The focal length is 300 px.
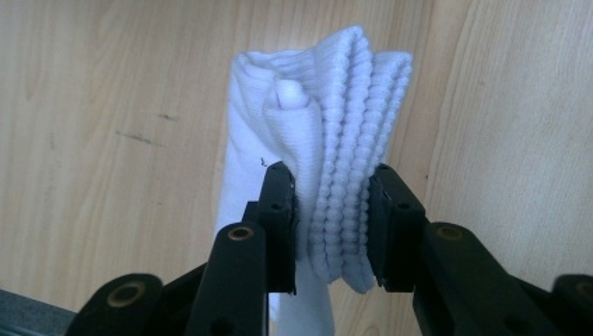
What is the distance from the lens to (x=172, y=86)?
21.2 cm

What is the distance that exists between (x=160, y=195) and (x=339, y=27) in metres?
0.169

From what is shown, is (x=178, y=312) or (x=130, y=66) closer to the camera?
(x=178, y=312)

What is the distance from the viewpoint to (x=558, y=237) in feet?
0.587

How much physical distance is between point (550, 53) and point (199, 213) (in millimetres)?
240

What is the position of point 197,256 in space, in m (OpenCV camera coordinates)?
(-0.070, 0.065, 0.219)

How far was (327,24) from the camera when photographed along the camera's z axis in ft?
0.628

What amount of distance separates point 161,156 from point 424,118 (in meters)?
0.180

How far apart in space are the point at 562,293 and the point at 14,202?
0.333 metres

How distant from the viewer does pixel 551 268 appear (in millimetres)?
181

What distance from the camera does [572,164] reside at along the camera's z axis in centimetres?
17.5

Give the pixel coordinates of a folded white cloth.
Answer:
[329,174]

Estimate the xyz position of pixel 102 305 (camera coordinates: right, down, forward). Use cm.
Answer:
(-3.4, 2.5, 5.3)

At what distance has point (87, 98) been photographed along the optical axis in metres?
0.224

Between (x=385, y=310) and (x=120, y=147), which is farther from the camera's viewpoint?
(x=120, y=147)

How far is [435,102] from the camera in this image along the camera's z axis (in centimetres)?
18.5

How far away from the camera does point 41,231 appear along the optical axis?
24.0 cm

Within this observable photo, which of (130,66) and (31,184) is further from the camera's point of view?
(31,184)
